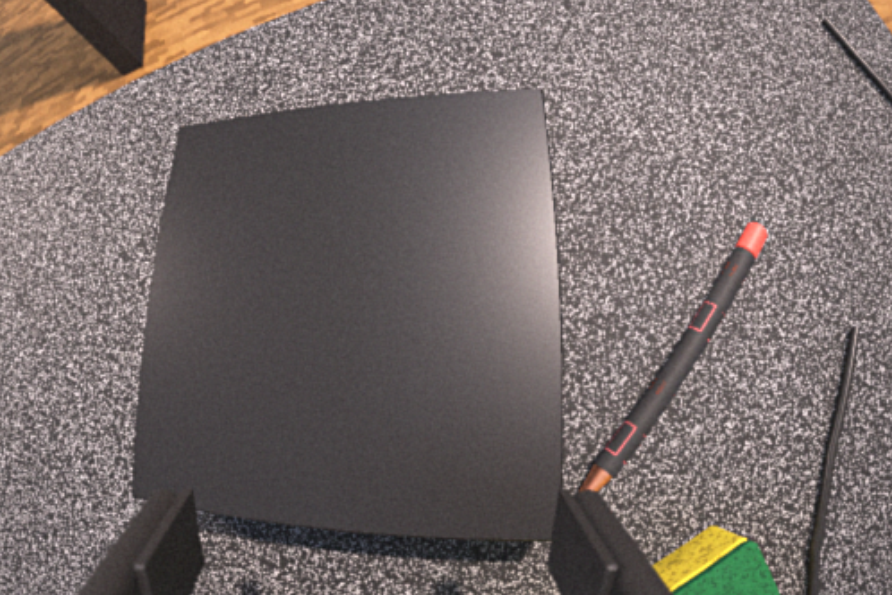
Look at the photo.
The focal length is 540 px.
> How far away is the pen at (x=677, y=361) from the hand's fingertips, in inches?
5.9 in
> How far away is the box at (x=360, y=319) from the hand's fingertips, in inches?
4.0 in
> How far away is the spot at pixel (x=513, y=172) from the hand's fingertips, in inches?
5.5 in
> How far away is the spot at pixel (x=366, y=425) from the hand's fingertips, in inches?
3.3 in
